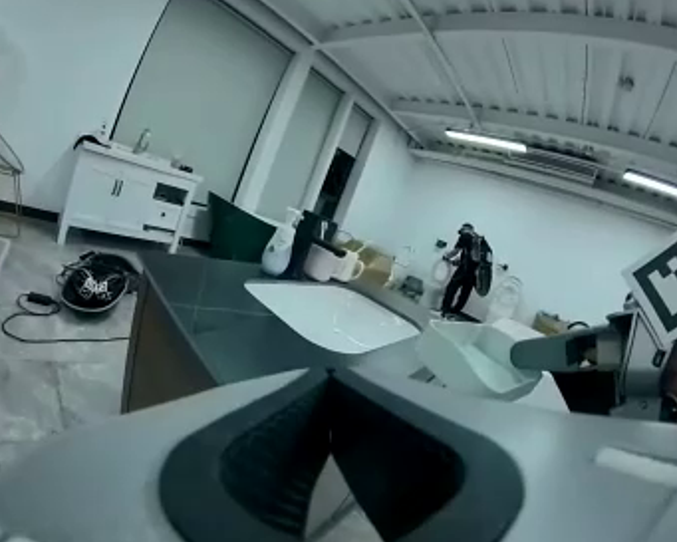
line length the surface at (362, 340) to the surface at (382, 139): 486 centimetres
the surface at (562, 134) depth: 286 centimetres
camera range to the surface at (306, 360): 44 centimetres
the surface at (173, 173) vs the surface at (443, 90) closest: The surface at (173, 173)
